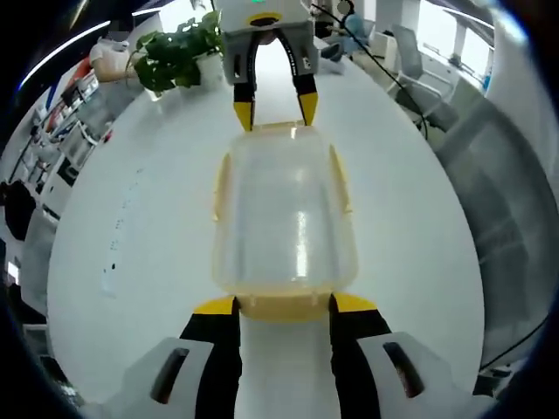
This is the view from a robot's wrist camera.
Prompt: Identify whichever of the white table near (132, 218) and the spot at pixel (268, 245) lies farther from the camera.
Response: The white table near (132, 218).

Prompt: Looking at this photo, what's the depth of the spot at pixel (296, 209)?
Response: 20.8 centimetres.

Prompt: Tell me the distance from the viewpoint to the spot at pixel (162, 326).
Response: 16.2 centimetres.

